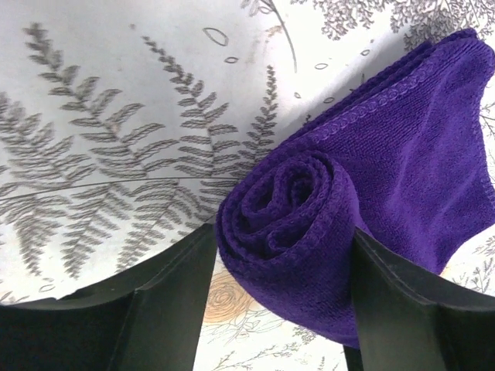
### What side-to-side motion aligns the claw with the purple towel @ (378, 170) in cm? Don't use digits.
right five centimetres

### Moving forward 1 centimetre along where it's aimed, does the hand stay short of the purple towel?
yes

